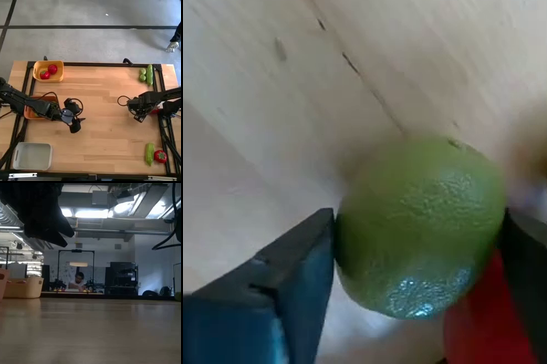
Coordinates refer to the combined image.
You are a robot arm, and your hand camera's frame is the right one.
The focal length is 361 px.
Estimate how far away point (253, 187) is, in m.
0.123
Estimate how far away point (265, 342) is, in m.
0.053
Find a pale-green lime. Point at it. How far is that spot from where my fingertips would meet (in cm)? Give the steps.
Where the fingertips would meet: pixel (419, 225), depth: about 10.9 cm
Pale-green lime: pixel (420, 226), depth: about 9.0 cm
Forward = object depth - fingertip depth = 9.0 - 10.9 = -1.9 cm
Right of the fingertips: about -0.2 cm
Down from the fingertips: about -0.3 cm
Total distance = sqrt(forward^2 + right^2 + down^2) = sqrt((-1.9)^2 + (-0.2)^2 + (-0.3)^2) = 1.9 cm
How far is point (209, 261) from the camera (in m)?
0.133
